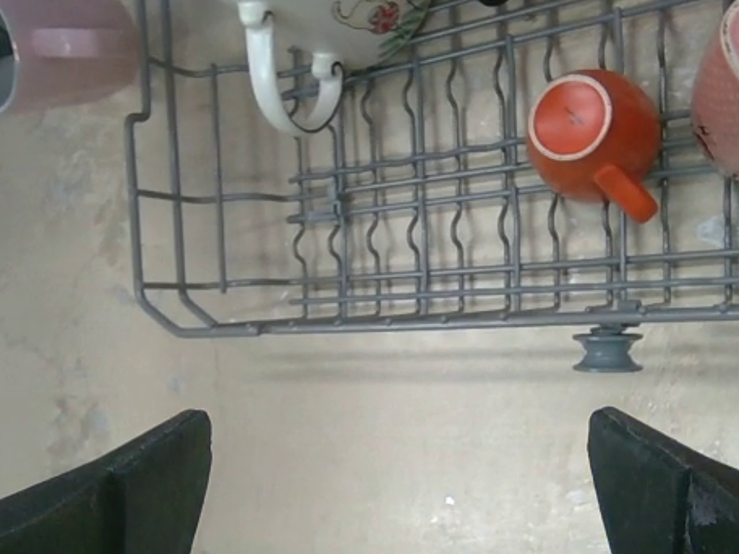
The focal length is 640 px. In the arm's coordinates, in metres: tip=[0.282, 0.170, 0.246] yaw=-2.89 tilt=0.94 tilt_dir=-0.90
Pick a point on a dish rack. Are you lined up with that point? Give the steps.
Dish rack: pixel (441, 302)
Going straight down, the gripper lands at: (610, 358)
Gap right in the picture ≈ -0.101 m
Gap up in the picture ≈ 0.032 m
Picture right, in the arm's axes = (cos(yaw), sin(yaw)) = (cos(-2.89), sin(-2.89)) = (-0.969, -0.249)
Picture up, in the arm's axes = (-sin(yaw), cos(yaw)) = (0.249, -0.969)
Move = gap right * picture right + gap up * picture up = -0.101 * (-0.969, -0.249) + 0.032 * (0.249, -0.969) = (0.106, -0.006) m
Goal = tip + move = (0.282, 0.170) + (0.106, -0.006) = (0.388, 0.164) m
Length of the move = sqrt(0.106^2 + (-0.006)^2) = 0.106 m
Lined up (within 0.02 m)? 0.106 >= 0.02, so no
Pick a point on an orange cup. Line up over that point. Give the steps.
Orange cup: pixel (587, 128)
Going straight down, the gripper lands at: (610, 358)
Gap right in the picture ≈ 0.004 m
Gap up in the picture ≈ 0.107 m
Picture right, in the arm's axes = (cos(yaw), sin(yaw)) = (cos(-2.89), sin(-2.89)) = (-0.969, -0.249)
Picture up, in the arm's axes = (-sin(yaw), cos(yaw)) = (0.249, -0.969)
Move = gap right * picture right + gap up * picture up = 0.004 * (-0.969, -0.249) + 0.107 * (0.249, -0.969) = (0.023, -0.105) m
Goal = tip + move = (0.282, 0.170) + (0.023, -0.105) = (0.305, 0.065) m
Length of the move = sqrt(0.023^2 + (-0.105)^2) = 0.107 m
Lined up before the move (within 0.02 m)? 0.107 >= 0.02, so no
